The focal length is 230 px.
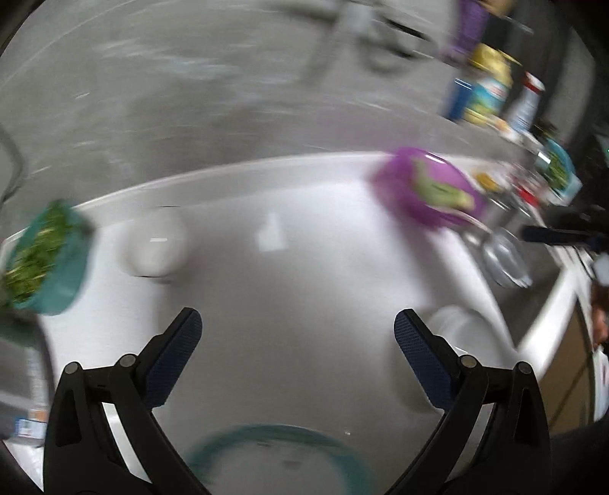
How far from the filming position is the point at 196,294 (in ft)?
0.924

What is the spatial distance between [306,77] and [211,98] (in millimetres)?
129

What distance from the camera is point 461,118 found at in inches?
15.02

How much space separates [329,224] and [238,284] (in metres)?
0.172

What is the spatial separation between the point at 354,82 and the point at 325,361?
1.250ft

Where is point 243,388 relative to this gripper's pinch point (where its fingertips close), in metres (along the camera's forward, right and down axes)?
(0.096, -0.066, 0.123)

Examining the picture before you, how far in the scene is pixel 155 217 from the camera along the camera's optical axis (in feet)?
1.122

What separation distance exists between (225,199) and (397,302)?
318 mm

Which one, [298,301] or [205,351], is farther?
[298,301]

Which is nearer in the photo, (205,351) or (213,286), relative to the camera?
(205,351)

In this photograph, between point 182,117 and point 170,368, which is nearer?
point 170,368

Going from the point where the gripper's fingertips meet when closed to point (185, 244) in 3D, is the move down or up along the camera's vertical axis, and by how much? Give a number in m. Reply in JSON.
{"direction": "up", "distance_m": 0.041}

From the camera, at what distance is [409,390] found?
0.240 m

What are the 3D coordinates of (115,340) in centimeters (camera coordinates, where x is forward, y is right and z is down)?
(22.4, -25.1, 12.3)

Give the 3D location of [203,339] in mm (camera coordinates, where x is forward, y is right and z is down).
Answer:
(251, -120, 109)

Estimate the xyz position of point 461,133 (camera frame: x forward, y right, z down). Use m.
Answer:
(0.421, 0.385, -0.279)

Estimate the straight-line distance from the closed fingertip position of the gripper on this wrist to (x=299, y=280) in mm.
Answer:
182

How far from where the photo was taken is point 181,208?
358mm

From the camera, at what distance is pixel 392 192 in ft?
1.463

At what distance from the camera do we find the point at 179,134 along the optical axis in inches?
10.48

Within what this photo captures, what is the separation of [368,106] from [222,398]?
0.456 m

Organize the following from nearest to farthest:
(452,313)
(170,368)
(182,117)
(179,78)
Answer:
(170,368) → (179,78) → (182,117) → (452,313)

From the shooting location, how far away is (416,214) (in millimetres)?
369

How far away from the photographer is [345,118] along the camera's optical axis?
1.081ft

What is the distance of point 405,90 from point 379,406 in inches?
18.55

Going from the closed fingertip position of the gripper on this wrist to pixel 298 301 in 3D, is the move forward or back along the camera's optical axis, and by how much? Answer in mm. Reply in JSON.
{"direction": "forward", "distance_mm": 165}

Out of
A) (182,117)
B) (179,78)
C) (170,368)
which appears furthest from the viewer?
(182,117)
